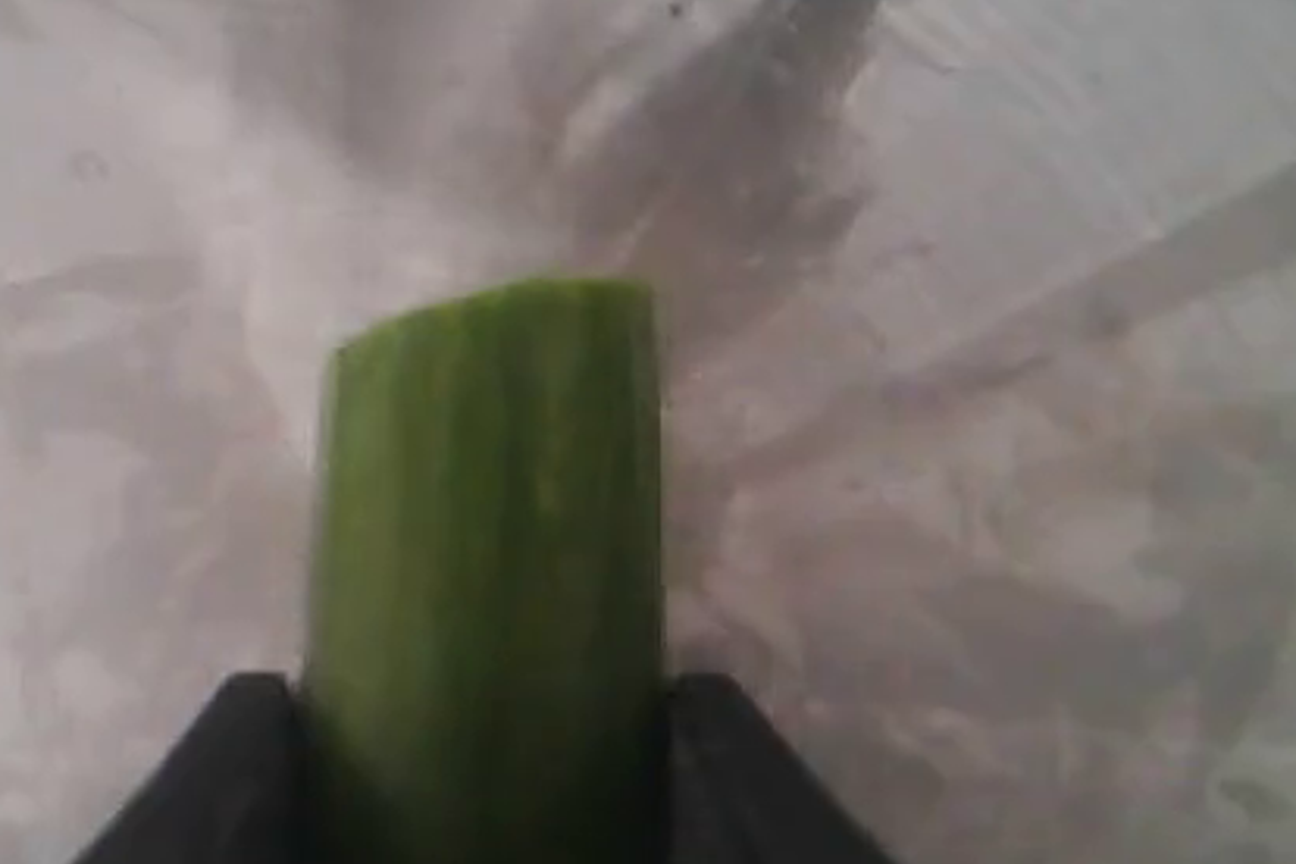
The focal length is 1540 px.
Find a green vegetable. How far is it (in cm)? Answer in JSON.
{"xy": [483, 643], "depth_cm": 10.2}
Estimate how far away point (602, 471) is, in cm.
10.8
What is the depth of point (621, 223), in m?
0.14
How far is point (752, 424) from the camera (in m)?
0.13
